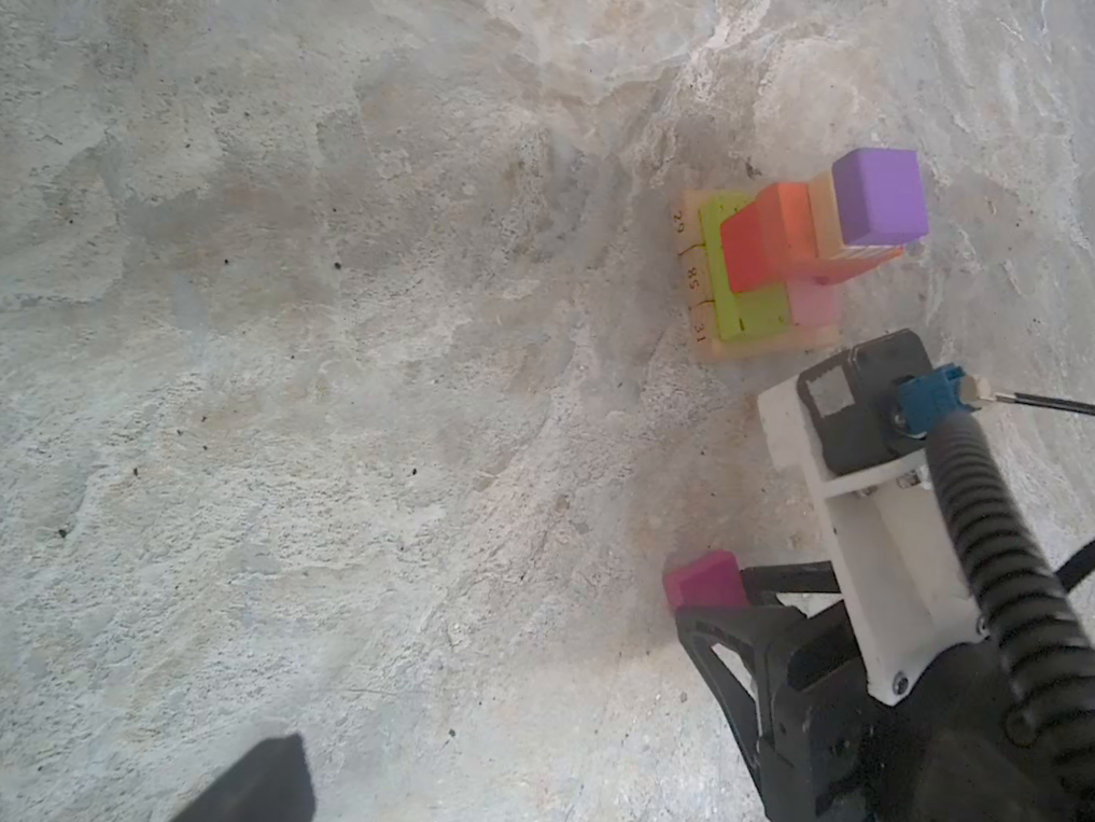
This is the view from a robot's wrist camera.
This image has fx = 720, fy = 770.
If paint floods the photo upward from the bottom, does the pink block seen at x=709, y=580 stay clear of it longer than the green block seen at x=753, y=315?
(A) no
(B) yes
(A)
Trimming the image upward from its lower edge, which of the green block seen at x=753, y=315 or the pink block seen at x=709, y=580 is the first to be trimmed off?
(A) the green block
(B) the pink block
(B)
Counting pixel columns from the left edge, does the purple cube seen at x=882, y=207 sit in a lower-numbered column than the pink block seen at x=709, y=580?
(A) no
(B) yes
(A)
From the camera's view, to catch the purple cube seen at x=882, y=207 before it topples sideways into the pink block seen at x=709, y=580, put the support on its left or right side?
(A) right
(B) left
(B)
